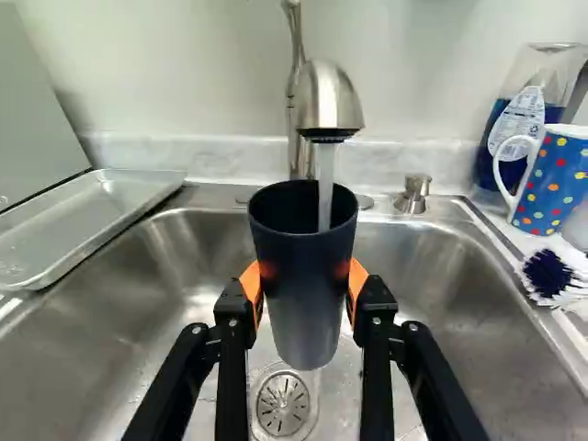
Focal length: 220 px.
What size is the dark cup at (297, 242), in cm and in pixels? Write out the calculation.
Physical size ≈ 16.0 cm
Endpoints: (281, 357), (307, 180)
Apparent size = √((307 − 281)² + (357 − 180)²) = 179 px
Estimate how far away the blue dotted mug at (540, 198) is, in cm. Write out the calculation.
Physical size ≈ 13.6 cm
Endpoints: (540, 140), (540, 235)
Apparent size = 235 − 140 = 95 px
Depth = focal length × physical size ÷ apparent size = 220 × 13.6 ÷ 95 = 31.5 cm
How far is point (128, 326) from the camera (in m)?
0.34
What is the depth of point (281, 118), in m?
0.43
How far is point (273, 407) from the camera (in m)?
0.34
